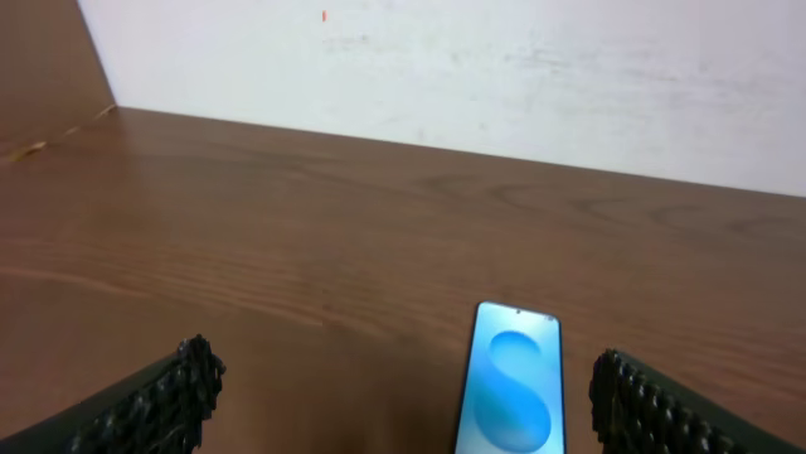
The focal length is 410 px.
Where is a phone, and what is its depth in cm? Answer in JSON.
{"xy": [510, 414], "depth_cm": 29.2}
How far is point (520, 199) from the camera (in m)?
0.52
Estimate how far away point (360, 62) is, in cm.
55.7
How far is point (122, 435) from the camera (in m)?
0.07
